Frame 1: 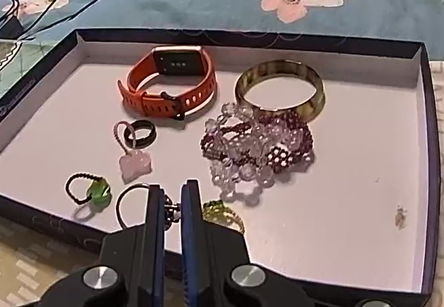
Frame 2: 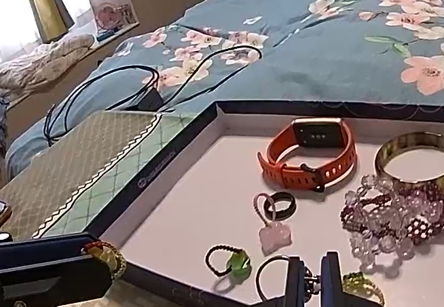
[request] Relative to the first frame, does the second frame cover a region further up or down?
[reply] up
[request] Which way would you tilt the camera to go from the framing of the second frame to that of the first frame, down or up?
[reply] down
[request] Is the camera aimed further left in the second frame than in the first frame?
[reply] yes
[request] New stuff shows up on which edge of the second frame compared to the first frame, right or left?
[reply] left
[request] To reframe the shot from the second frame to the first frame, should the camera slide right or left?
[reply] right
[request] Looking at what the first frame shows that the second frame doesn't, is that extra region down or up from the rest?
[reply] down
